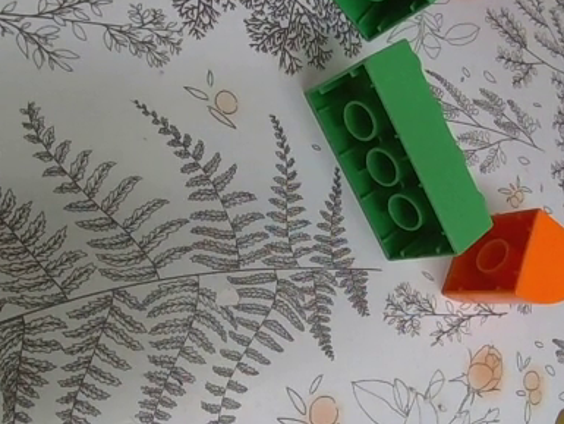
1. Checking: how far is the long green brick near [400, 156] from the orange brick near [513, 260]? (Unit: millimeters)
53 millimetres
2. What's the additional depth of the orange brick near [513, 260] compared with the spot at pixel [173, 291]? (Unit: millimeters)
30 millimetres
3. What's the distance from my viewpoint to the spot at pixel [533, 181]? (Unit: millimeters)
241 millimetres
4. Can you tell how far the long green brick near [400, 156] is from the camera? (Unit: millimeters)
174 millimetres
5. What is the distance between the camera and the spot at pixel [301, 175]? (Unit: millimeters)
184 millimetres
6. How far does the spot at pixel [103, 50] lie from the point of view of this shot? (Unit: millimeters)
156 millimetres
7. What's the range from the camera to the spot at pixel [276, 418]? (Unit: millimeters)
168 millimetres
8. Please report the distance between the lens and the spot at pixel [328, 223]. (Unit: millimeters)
187 millimetres
